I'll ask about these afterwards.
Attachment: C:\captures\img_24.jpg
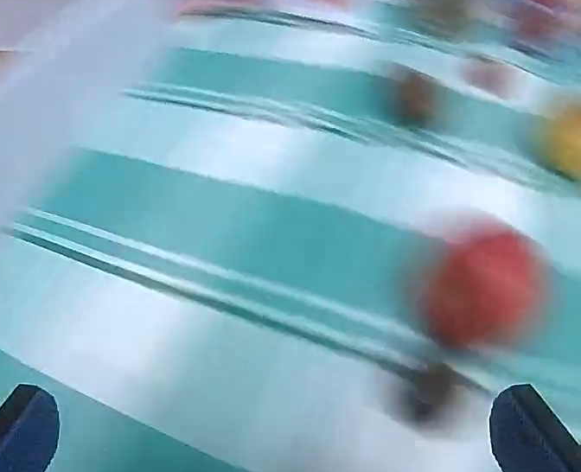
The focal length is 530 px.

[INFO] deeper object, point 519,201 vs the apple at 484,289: point 519,201
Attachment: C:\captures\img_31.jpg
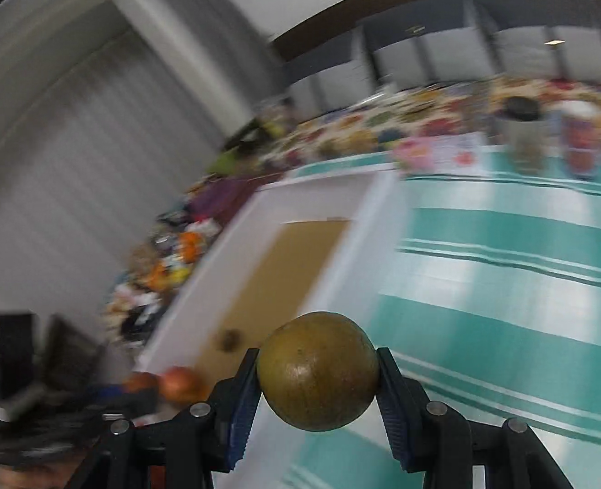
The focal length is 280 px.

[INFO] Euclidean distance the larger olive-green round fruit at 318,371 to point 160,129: 322.0 centimetres
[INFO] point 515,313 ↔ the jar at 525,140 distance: 28.8 centimetres
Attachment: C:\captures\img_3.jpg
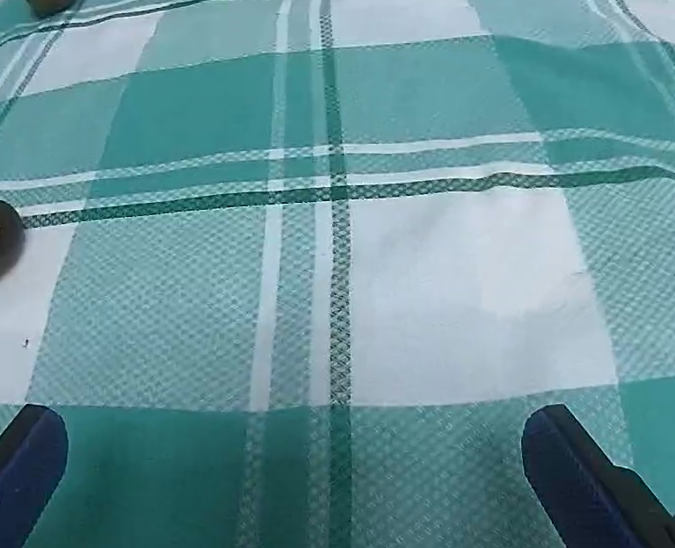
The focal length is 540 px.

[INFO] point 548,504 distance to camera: 9.9 centimetres
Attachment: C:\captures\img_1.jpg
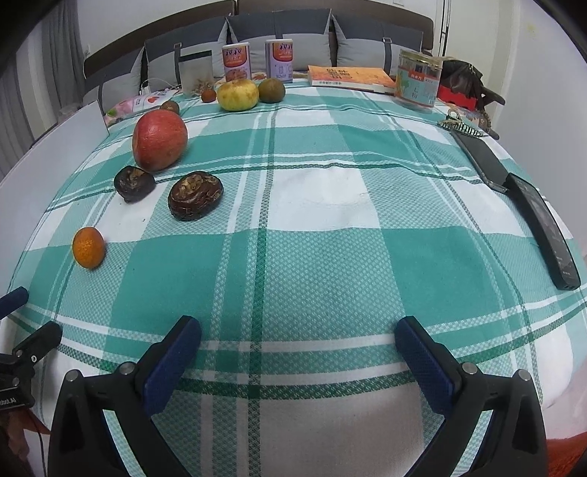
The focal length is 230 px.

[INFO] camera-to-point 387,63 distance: 95.0 centimetres
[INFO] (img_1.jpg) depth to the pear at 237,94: 29.5 centimetres
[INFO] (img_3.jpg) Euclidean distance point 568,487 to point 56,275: 17.2 centimetres
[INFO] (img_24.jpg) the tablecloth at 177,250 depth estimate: 33.0 centimetres
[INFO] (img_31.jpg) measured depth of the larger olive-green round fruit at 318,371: 9.0 centimetres
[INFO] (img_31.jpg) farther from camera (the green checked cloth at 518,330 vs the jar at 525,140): the jar
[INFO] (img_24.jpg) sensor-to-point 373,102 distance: 43.2 centimetres
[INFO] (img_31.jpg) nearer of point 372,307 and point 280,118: point 372,307
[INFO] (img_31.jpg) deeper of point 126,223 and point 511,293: point 126,223
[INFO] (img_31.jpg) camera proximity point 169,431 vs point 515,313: point 169,431
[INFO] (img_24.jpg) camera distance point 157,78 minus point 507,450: 38.2 centimetres
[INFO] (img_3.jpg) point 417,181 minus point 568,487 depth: 9.7 centimetres
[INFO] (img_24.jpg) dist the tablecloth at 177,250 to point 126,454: 13.5 centimetres
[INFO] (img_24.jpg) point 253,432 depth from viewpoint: 24.5 centimetres
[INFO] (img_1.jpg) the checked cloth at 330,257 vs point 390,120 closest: the checked cloth at 330,257
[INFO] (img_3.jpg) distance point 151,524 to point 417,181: 13.9 centimetres
